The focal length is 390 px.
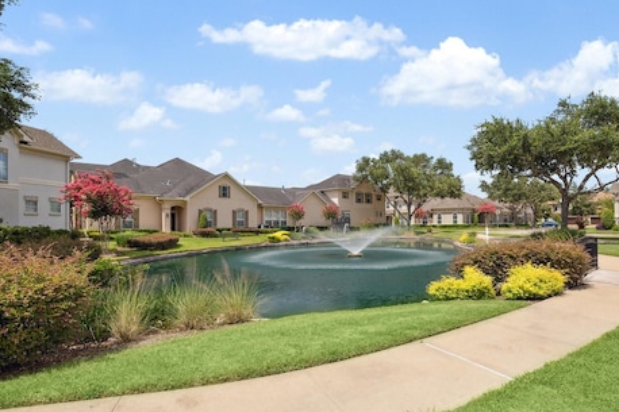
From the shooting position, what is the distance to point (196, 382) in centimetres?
422

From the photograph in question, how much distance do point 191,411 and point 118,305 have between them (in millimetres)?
4013

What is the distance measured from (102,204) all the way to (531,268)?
2197 cm

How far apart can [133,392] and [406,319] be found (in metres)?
4.19

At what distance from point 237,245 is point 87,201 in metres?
9.90

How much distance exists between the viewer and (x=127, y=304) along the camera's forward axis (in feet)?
21.9

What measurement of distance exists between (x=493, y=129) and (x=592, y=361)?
937 inches

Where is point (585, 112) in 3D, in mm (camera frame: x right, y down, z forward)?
(18454, -6200, 25763)

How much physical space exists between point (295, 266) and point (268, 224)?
2457 cm

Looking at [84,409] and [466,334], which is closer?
[84,409]

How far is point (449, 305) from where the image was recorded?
7.58m

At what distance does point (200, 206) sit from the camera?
36334 millimetres

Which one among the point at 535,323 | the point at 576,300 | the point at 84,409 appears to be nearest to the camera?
the point at 84,409

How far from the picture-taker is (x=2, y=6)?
42.3 feet

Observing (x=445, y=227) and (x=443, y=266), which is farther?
(x=445, y=227)

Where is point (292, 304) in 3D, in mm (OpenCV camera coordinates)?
(-457, 2768, 10976)

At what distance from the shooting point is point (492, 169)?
1040 inches

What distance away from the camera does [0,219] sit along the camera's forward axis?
22.9m

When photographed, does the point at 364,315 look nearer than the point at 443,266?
Yes

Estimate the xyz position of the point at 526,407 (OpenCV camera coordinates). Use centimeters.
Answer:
(198, 184, 346)

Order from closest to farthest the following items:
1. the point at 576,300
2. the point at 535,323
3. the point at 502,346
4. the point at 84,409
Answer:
1. the point at 84,409
2. the point at 502,346
3. the point at 535,323
4. the point at 576,300

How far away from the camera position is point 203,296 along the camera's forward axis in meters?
7.88

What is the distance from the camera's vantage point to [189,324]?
7.24m
